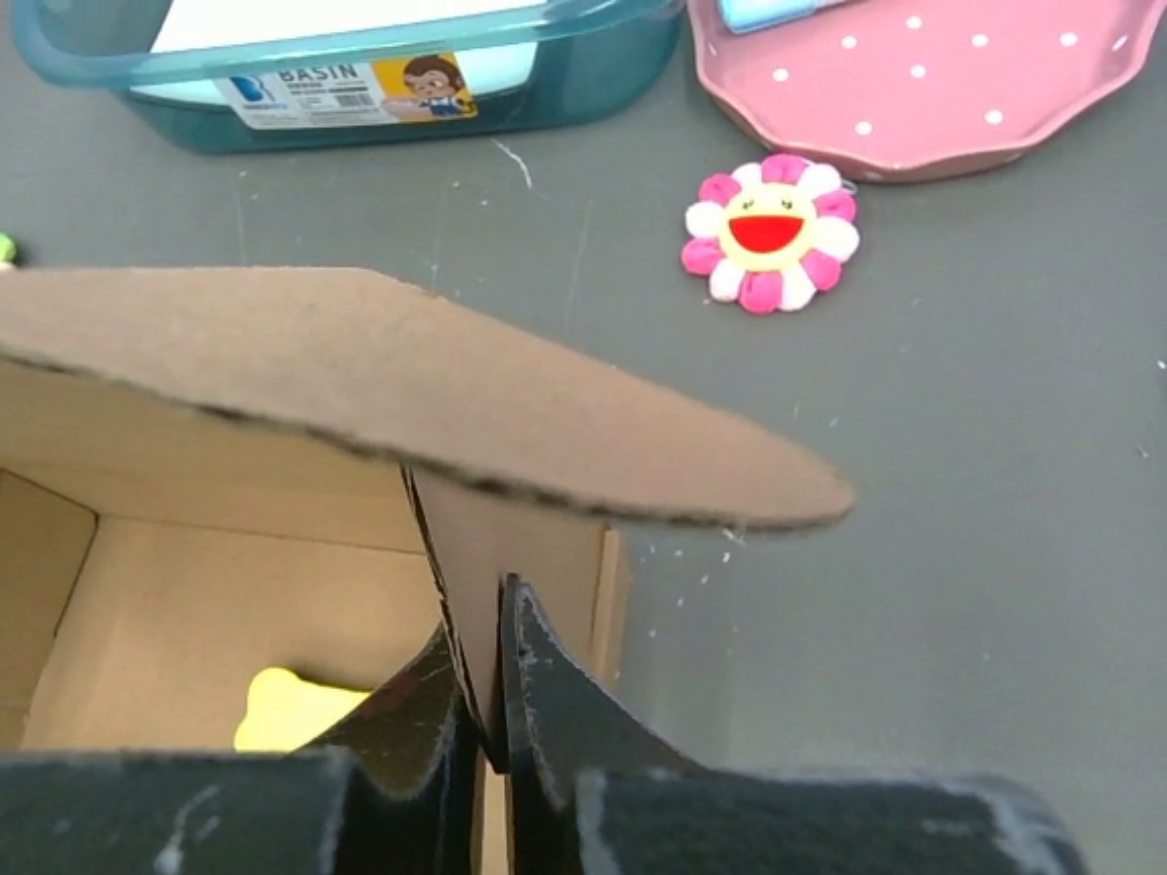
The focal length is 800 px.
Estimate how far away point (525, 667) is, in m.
0.102
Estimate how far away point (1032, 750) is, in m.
0.258
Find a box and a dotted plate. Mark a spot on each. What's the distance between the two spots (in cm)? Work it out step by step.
Box: at (250, 75), depth ≈ 36.8 cm
Dotted plate: at (886, 90), depth ≈ 35.1 cm
Difference across the image ≈ 29.0 cm
Depth difference = 36.8 - 35.1 = 1.7 cm
Distance = sqrt(difference across the image^2 + depth difference^2) = sqrt(29.0^2 + 1.7^2) = 29.0 cm
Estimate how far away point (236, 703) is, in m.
0.327
